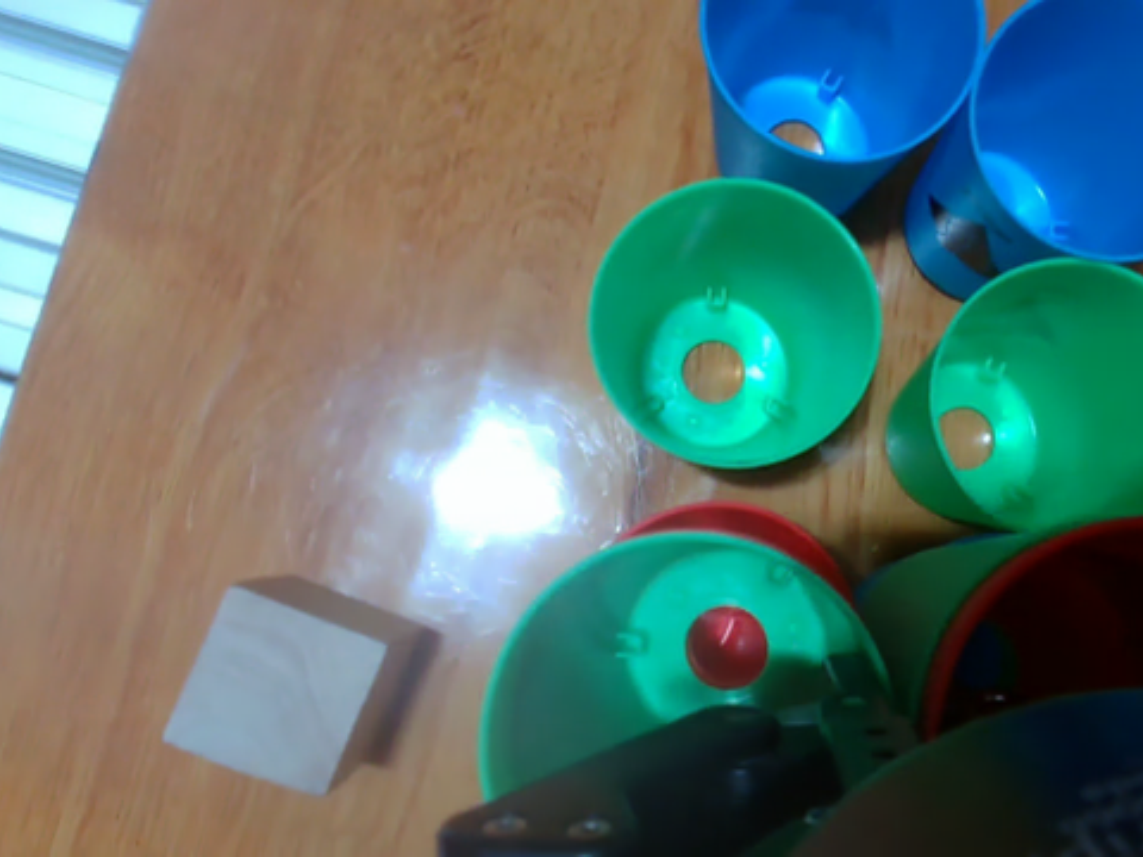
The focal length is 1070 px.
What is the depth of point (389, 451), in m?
0.36
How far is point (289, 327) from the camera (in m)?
0.36
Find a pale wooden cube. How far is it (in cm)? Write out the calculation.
Location: (289, 693)
Endpoints: (257, 777), (331, 591)
Size in pixels = sqrt((331 - 257)**2 + (777 - 591)**2) = 200 px
Real size ~ 5.9 cm
Depth = focal length * real size / size in pixels = 1070 * 5.9 / 200 = 31.6 cm
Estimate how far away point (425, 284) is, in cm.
36.8
